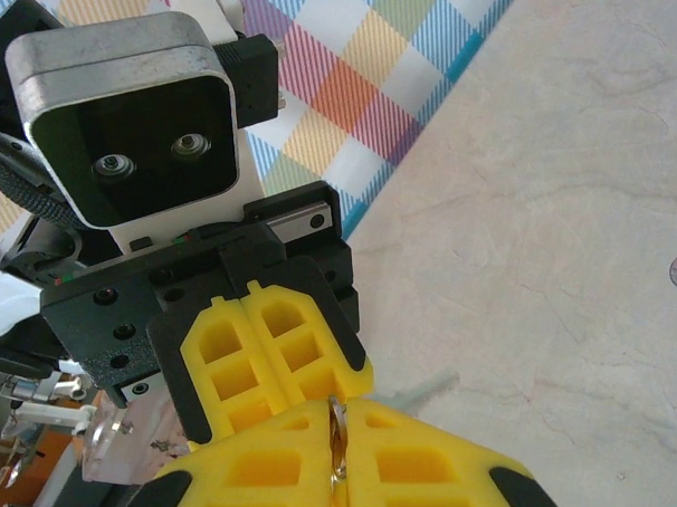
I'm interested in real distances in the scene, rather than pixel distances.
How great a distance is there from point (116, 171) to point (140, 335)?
0.062 metres

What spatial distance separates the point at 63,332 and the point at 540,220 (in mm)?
451

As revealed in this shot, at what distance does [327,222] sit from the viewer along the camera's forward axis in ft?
0.563

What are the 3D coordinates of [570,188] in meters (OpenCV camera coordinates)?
(0.237, -0.067, 0.452)

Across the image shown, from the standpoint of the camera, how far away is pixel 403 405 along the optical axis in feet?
1.652

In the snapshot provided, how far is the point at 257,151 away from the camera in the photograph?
0.717 metres

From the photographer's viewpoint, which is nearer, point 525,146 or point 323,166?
point 525,146

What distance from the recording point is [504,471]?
0.062 meters

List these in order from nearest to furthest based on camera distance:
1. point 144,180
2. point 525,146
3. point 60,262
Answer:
point 144,180
point 60,262
point 525,146

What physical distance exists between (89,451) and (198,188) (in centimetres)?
96.8

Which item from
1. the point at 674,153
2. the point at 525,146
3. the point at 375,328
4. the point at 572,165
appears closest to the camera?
the point at 674,153

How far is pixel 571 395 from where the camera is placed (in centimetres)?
36.5

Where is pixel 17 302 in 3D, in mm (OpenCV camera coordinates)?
(-219, 33, 293)

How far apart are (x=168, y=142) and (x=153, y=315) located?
0.206 ft

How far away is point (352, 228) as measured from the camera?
838 mm

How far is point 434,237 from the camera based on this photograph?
586mm

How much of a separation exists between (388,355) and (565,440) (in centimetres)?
23.9

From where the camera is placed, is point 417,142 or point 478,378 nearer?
point 478,378

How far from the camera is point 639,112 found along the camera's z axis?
16.78 inches

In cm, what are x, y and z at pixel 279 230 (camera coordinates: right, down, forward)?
(-2.2, -0.8, 16.2)

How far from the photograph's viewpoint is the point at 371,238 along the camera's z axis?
70.4cm

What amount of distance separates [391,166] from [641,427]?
1.902 ft

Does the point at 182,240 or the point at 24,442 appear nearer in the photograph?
the point at 182,240
